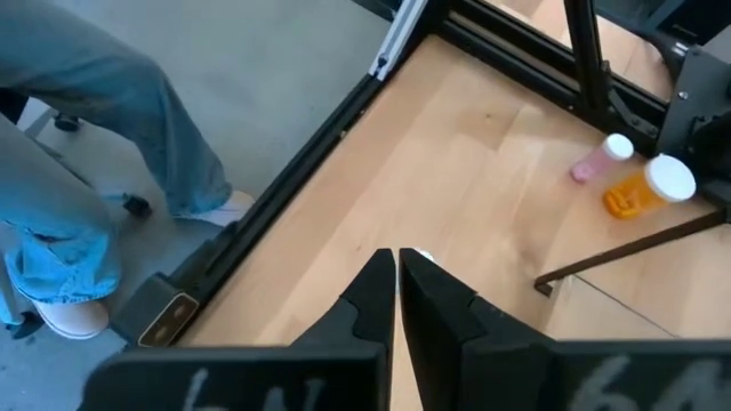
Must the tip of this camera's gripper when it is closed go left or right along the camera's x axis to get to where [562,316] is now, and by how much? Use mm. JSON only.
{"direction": "right", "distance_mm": 150}

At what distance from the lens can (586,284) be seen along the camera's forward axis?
1.021ft

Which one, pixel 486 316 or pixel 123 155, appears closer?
pixel 486 316

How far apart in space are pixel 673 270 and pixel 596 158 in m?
0.14

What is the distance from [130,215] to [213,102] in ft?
1.57

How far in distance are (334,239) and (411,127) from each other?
0.15m

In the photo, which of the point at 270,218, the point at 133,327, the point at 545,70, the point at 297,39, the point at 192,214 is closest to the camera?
the point at 133,327

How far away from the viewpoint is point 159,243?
3.641 feet

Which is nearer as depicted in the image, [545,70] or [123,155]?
[545,70]

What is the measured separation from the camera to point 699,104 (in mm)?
442

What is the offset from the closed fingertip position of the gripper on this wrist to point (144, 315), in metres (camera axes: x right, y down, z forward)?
(-0.161, 0.058, 0.142)

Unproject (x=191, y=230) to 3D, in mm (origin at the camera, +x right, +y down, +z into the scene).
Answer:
(-534, 80, 1139)

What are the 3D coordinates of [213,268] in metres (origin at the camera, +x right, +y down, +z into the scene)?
(-0.131, 0.056, 0.321)

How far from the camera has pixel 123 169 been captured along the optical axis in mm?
1192

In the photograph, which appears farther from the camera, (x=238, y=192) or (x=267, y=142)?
(x=267, y=142)

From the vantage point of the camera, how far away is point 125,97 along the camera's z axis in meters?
0.75

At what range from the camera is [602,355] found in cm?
3.5

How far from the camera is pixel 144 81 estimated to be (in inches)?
30.15

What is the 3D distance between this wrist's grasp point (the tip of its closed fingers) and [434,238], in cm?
25.7

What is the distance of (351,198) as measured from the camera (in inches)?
14.42

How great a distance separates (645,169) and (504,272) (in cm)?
16.8

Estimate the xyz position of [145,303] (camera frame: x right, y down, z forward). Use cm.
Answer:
(-15.2, 6.9, 25.4)

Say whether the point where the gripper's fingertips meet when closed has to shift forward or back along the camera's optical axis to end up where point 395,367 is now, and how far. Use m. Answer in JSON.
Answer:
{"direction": "forward", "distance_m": 0.200}

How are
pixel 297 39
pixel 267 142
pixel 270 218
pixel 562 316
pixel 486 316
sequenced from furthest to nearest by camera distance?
pixel 297 39 → pixel 267 142 → pixel 270 218 → pixel 562 316 → pixel 486 316

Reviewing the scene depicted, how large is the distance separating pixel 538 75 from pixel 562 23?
0.13m

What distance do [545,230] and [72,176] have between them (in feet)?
2.59

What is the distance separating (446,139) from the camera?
40.6 centimetres
